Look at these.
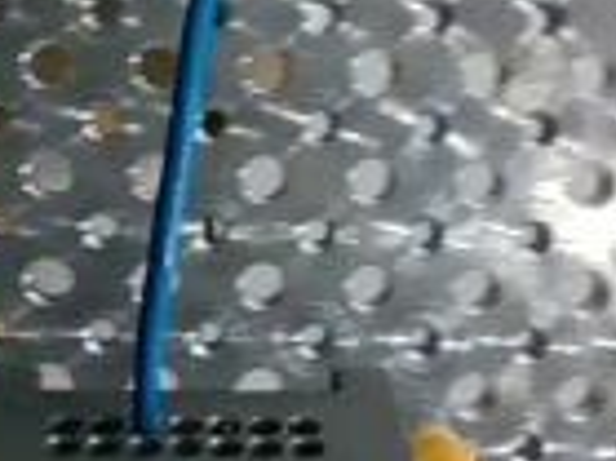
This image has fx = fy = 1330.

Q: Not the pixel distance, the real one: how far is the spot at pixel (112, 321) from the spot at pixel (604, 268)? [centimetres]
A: 9.2 cm
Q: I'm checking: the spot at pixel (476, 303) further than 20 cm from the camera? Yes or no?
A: yes
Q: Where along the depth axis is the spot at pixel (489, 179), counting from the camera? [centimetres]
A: 25.0 cm
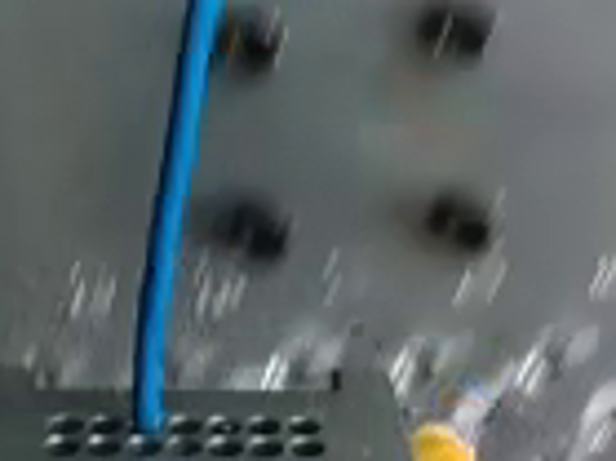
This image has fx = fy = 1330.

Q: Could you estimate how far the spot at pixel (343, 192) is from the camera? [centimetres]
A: 20.0 cm
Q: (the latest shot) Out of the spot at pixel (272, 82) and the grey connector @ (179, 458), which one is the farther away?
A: the spot at pixel (272, 82)
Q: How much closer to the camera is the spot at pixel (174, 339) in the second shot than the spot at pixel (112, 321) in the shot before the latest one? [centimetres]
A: 3.9 cm
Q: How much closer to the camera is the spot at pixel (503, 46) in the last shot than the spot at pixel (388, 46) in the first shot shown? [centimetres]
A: 5.1 cm
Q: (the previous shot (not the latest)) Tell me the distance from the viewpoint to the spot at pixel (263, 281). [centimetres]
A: 24.7 cm
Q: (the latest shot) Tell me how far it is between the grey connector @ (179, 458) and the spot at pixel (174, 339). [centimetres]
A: 8.8 cm
